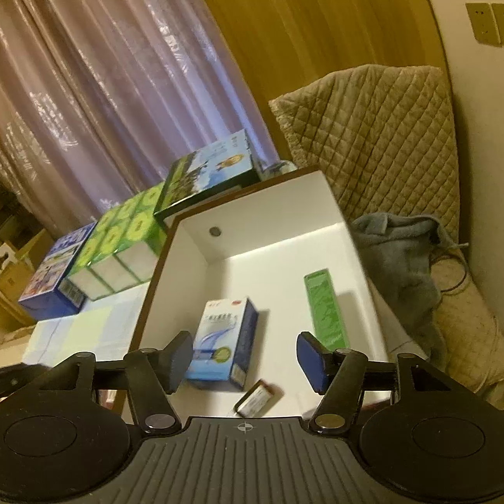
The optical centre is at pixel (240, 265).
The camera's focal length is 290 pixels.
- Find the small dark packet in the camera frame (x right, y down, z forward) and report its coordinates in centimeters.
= (1.4, 14.1, 29.0)
